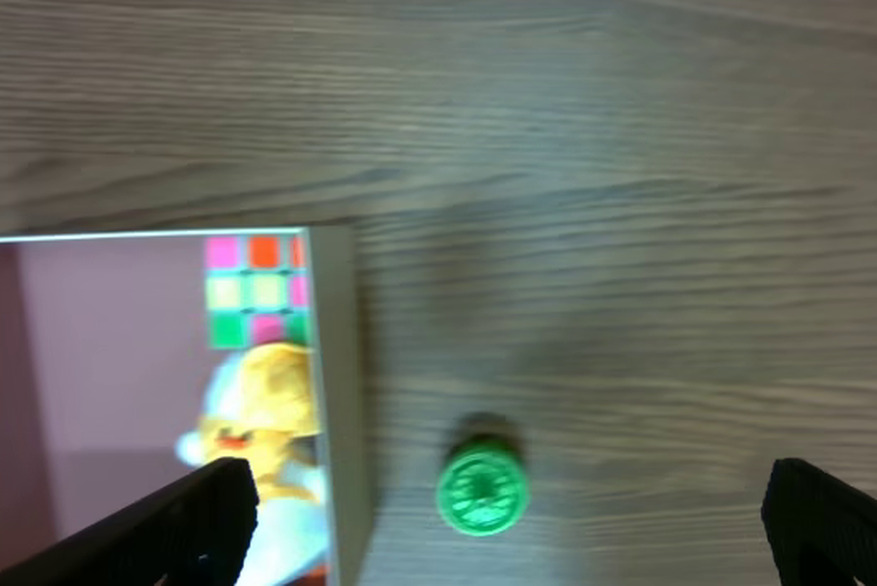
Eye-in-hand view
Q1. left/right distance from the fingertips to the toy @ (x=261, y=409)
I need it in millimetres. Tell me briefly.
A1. 111 millimetres to the left.

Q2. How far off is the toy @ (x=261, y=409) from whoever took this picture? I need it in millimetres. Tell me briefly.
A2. Approximately 247 millimetres.

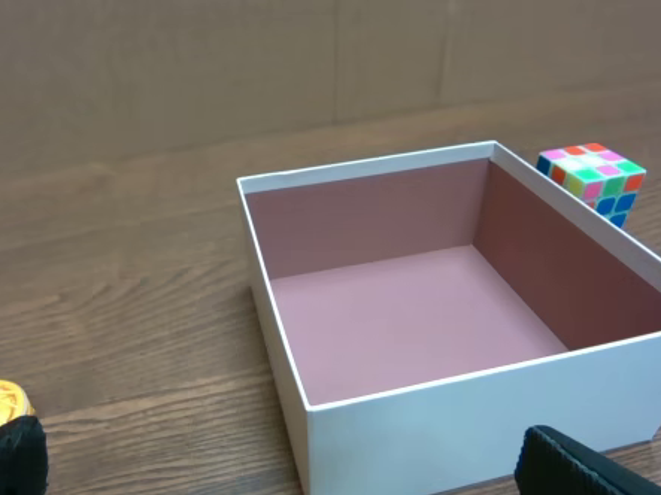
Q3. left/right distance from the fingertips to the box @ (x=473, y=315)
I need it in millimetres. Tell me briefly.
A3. 132 millimetres to the right.

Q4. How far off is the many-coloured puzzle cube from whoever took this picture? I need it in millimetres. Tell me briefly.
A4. Approximately 374 millimetres.

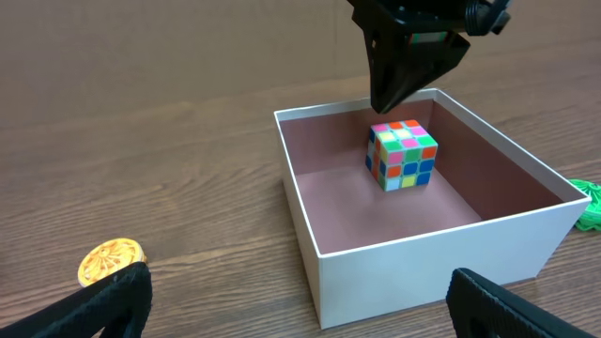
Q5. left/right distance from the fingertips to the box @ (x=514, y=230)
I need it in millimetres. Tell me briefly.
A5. 142 millimetres to the right.

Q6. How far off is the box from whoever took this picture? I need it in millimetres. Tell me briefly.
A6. Approximately 201 millimetres.

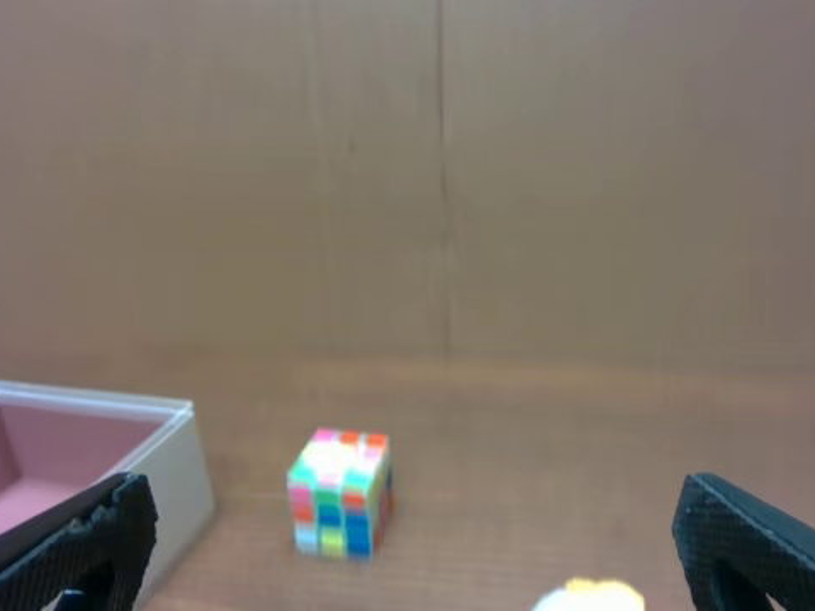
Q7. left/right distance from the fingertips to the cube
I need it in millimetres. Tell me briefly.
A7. 47 millimetres to the left.

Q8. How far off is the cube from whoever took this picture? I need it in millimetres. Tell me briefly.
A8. Approximately 363 millimetres.

